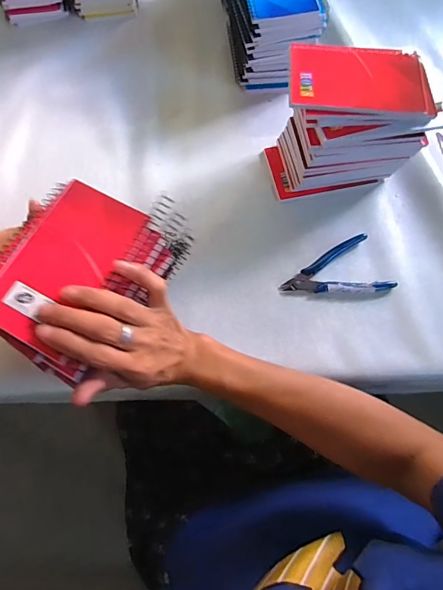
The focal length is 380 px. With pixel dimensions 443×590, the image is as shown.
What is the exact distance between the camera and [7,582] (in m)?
1.137

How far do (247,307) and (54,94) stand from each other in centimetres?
40.9

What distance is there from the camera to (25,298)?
281 millimetres

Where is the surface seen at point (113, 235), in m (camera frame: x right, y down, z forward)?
(-0.088, -0.049, 0.298)

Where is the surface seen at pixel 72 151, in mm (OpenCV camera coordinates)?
(-204, -197, 484)

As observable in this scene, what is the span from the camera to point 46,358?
277 millimetres

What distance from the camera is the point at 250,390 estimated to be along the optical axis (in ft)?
1.174

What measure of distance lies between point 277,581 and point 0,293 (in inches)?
11.94

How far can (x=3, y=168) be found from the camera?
1.523 ft

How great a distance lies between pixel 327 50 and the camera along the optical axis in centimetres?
36.7

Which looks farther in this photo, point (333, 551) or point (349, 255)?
point (349, 255)

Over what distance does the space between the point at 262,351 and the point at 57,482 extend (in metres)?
1.164

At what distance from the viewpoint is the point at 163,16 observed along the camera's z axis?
21.35 inches

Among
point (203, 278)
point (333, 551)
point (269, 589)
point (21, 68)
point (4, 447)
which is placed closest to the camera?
point (269, 589)

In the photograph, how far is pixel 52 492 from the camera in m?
1.266

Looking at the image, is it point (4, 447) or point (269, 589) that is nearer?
point (269, 589)

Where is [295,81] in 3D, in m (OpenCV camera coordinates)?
(0.073, -0.214, 0.358)

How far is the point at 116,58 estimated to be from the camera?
52.0cm

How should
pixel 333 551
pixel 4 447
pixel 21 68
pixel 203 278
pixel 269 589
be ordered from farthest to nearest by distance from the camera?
pixel 4 447
pixel 21 68
pixel 203 278
pixel 333 551
pixel 269 589

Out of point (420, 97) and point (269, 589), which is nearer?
point (269, 589)

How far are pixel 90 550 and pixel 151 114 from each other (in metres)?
1.340

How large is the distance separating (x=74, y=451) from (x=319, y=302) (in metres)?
1.183

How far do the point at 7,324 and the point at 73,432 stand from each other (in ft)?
3.918
